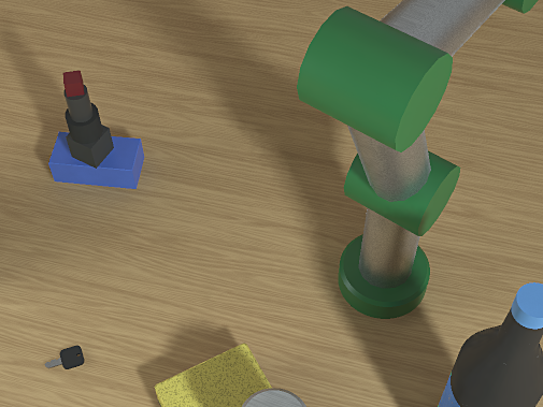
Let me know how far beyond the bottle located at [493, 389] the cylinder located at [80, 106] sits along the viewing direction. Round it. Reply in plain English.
The depth of the cylinder located at [80, 106] exceeds that of the bottle located at [493, 389] by 0.28 metres.
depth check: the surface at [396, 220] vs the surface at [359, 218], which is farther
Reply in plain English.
Seen from the camera, of the surface at [396, 220] and the surface at [359, 218] the further one is the surface at [359, 218].
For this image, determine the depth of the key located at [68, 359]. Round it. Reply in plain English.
The range from the camera to the key located at [68, 359] is 0.95 metres.
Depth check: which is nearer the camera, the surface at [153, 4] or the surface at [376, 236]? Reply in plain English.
Looking at the surface at [153, 4] and the surface at [376, 236], what sits nearer the lens is the surface at [376, 236].
